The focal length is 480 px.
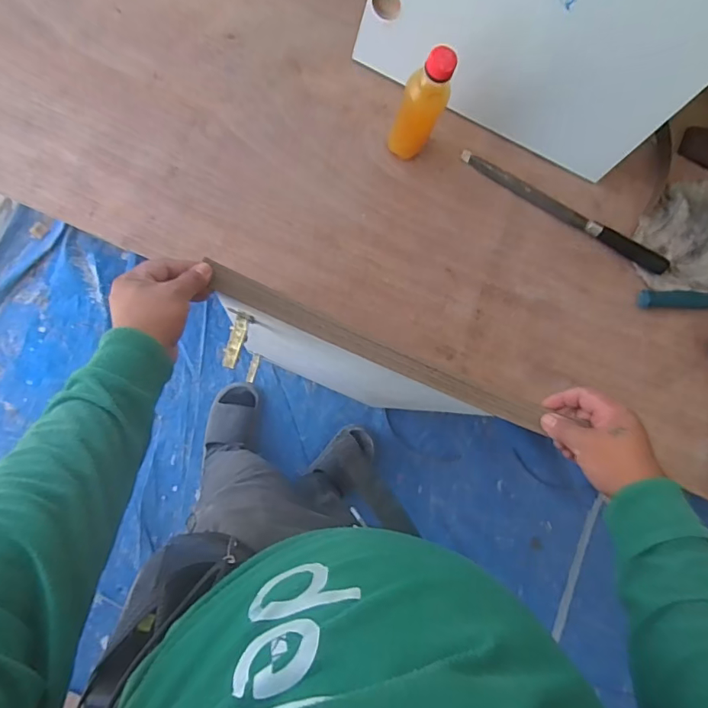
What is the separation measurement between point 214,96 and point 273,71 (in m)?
0.086

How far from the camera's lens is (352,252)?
0.650 metres

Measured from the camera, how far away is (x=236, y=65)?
62.9 cm

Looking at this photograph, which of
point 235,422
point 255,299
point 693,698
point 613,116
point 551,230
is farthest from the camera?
point 235,422

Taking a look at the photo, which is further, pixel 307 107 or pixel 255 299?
pixel 307 107

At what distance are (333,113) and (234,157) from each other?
146 mm

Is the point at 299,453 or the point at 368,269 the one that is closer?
the point at 368,269

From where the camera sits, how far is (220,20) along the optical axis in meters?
0.627

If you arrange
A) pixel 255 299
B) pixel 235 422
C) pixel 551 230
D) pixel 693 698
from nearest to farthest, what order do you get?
pixel 693 698 → pixel 255 299 → pixel 551 230 → pixel 235 422

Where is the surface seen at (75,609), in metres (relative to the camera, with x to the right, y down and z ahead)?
(-0.174, 0.160, 0.302)

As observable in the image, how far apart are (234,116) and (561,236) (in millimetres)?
472

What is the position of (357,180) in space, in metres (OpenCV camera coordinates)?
(0.005, -0.233, 0.648)

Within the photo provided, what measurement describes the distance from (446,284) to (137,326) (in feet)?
1.316

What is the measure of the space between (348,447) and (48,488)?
930 mm

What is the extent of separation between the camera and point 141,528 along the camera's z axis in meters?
1.164

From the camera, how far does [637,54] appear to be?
544 mm

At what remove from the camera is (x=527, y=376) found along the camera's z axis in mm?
661

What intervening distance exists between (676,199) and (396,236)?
41.0cm

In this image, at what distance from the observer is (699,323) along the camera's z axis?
2.317 ft

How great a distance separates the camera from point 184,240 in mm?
613

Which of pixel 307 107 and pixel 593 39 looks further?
pixel 307 107

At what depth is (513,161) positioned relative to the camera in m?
0.681

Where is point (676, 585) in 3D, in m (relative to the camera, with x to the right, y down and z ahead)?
(0.240, 0.173, 0.359)
